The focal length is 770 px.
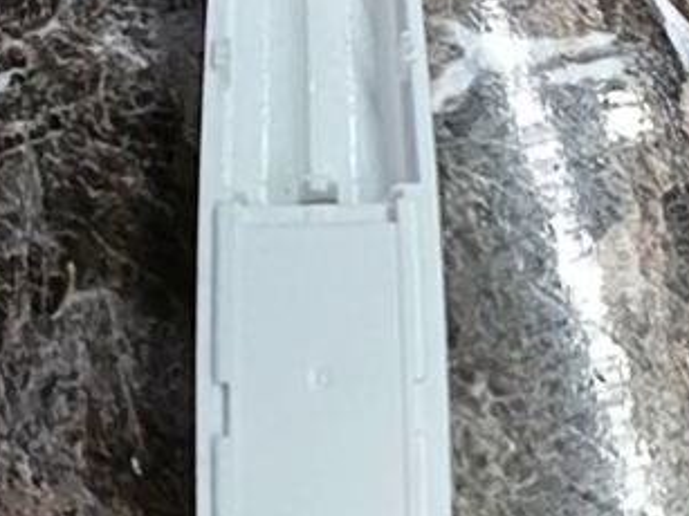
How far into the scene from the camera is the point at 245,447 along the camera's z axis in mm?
85

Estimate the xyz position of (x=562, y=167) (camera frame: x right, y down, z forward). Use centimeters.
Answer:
(3.5, -1.4, 11.9)

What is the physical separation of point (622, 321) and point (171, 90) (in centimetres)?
8.0

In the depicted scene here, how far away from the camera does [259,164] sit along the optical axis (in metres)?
0.097

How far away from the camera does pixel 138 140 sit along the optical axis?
0.379ft

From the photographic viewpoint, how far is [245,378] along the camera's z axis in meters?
0.086

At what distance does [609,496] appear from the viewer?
4.32 inches

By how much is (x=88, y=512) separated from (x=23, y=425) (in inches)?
0.63

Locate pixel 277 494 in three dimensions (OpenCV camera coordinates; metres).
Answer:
(-0.007, 0.027, 0.084)

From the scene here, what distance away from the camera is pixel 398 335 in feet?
0.290

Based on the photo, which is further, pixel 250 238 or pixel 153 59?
pixel 153 59

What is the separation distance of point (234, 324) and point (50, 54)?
6.2 cm

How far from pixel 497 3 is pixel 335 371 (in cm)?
7.2

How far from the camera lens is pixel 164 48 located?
0.119 m

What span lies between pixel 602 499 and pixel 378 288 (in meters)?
0.053

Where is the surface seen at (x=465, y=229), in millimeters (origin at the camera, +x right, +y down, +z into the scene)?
(18, -4, 116)

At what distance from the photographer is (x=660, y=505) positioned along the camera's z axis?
0.361 ft

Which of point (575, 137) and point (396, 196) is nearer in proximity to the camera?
point (396, 196)

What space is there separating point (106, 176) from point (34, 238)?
0.015 m

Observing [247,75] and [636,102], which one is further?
[636,102]

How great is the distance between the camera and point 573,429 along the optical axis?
0.112m
